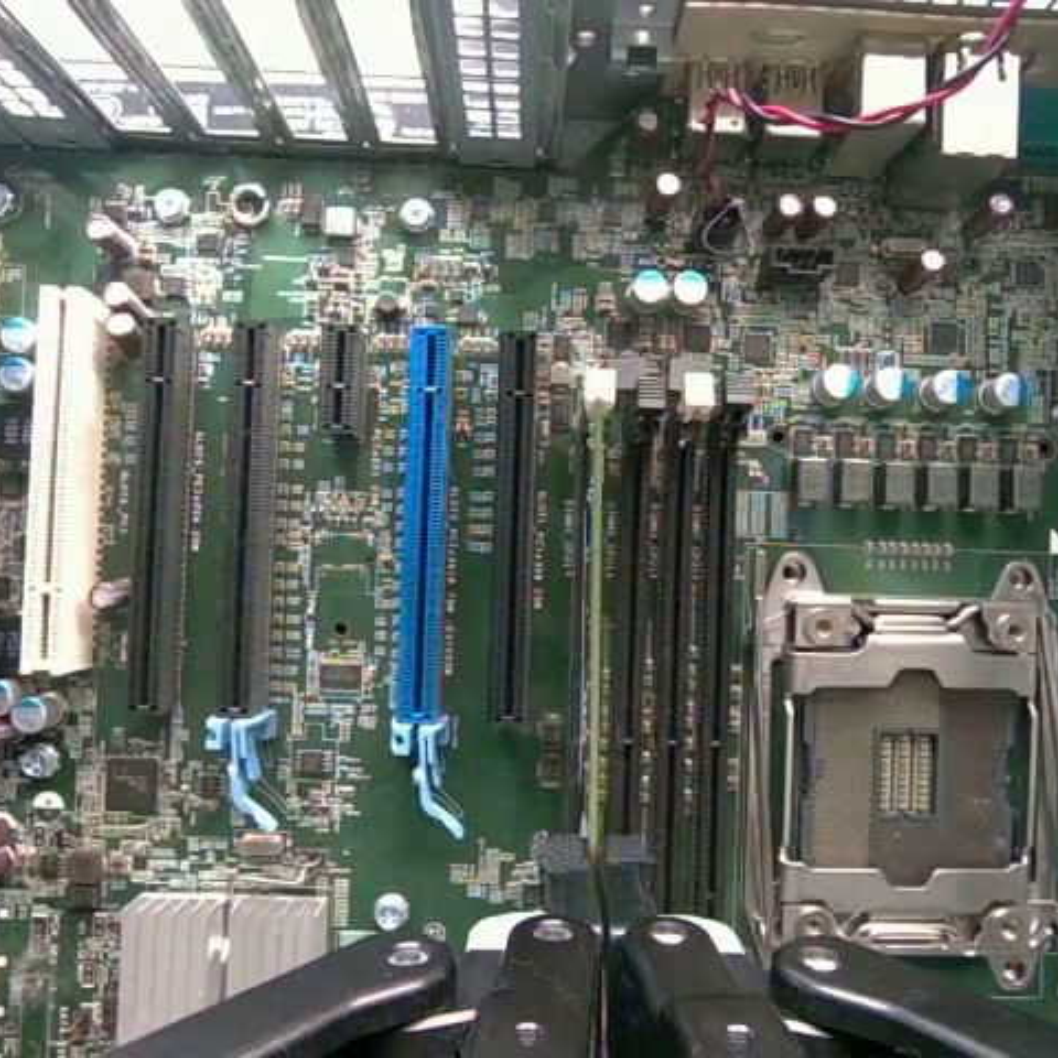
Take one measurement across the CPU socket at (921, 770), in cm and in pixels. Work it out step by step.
Physical span ≈ 7.6 cm
Opposite edges: (748, 770), (1056, 770)
Span in pixels = 1056 - 748 = 308 px
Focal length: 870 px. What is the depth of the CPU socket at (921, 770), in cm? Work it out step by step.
Depth = focal length * physical span / span in pixels = 870 * 7.6 / 308 = 21.5 cm
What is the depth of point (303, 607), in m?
0.205
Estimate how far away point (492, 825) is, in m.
0.204
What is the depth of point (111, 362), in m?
0.203
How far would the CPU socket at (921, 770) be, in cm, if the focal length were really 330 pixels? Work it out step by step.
Depth = focal length * physical span / span in pixels = 330 * 7.6 / 308 = 8.1 cm
